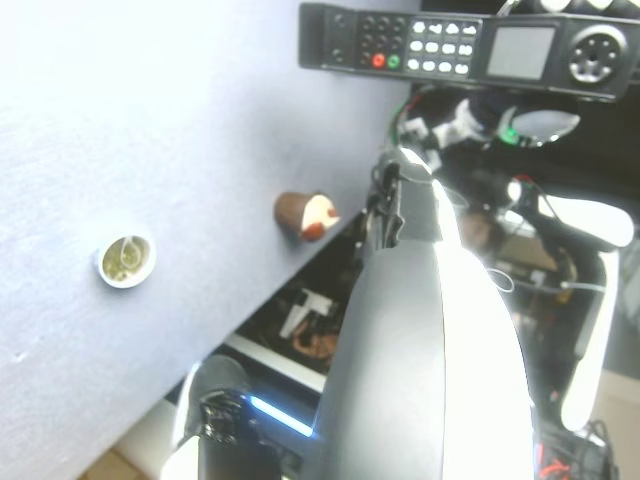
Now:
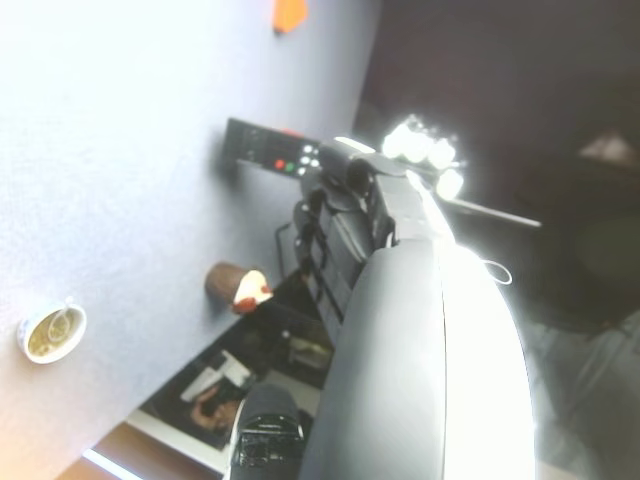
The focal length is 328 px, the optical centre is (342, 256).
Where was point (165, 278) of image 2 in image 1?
[231, 209]
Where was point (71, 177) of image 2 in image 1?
[104, 103]
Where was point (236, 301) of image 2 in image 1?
[304, 228]
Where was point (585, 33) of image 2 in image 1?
out of view
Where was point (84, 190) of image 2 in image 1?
[121, 117]
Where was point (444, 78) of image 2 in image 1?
out of view
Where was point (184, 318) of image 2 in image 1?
[260, 250]
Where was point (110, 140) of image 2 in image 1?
[134, 58]
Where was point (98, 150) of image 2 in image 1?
[124, 71]
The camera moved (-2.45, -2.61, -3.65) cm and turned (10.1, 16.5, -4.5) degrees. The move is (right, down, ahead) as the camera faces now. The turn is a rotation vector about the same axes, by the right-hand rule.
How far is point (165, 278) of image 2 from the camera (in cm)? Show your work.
In image 1: (231, 209)
Lens distortion: small
With the camera's turn undone = (231, 209) rotated by (-10.1, -16.5, 4.5) degrees = (116, 251)
Disparity in x = 116 − 165 = -49 px
Pixels from centre = 116 − 342 = -226 px
Depth = (focal length × move right − pixels from centre × move ahead) / disparity = (328 × (-2.45) − (-226) × (-3.65)) / (-49) = (-803.6 − 824.9) / (-49) = -1628.5 / (-49) = 33.2 cm
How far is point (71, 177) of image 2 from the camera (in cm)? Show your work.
In image 1: (104, 103)
Lens distortion: small
With the camera's turn undone = (104, 103) rotated by (-10.1, -16.5, 4.5) degrees = (-37, 110)
Disparity in x = -37 − 71 = -108 px
Pixels from centre = -37 − 342 = -379 px
Depth = (focal length × move right − pixels from centre × move ahead) / disparity = (328 × (-2.45) − (-379) × (-3.65)) / (-108) = (-803.6 − 1383.35) / (-108) = -2186.95 / (-108) = 20.2 cm
